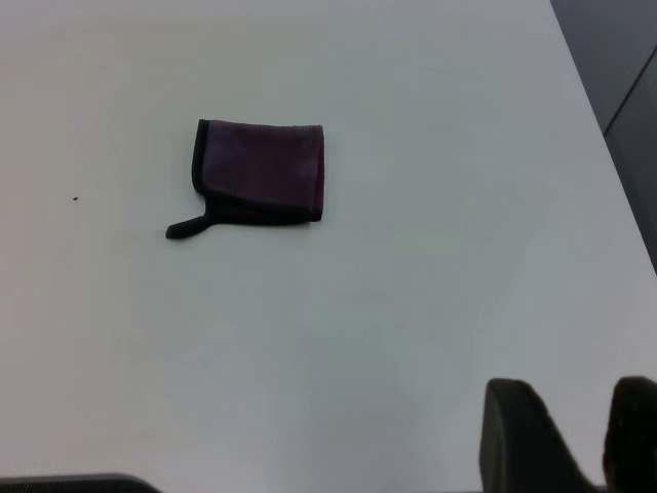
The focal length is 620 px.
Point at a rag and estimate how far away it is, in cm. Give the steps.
Pixel: (259, 172)
Edges: (192, 179), (323, 179)
Apparent span = 323 − 192 = 131 px
True span ≈ 11.9 cm
Depth = focal length × true span ÷ apparent span = 620 × 11.9 ÷ 131 = 56.3 cm
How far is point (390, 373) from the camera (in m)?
0.494
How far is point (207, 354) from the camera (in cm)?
49.3
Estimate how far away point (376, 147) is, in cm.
61.8
